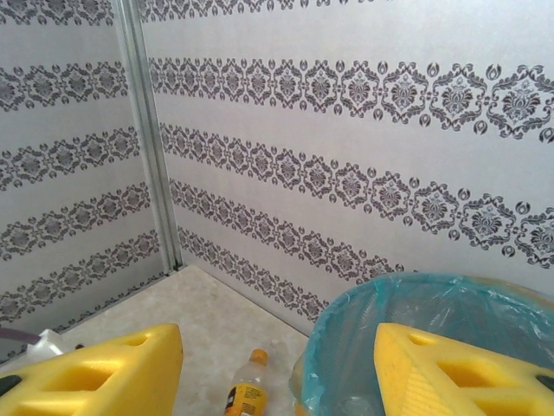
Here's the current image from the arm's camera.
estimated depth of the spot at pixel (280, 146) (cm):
56.6
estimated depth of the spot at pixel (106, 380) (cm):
7.1
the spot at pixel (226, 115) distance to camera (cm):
62.3
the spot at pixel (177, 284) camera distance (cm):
83.7
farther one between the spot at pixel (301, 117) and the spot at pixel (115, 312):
spot at pixel (115, 312)
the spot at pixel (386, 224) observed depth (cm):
48.5
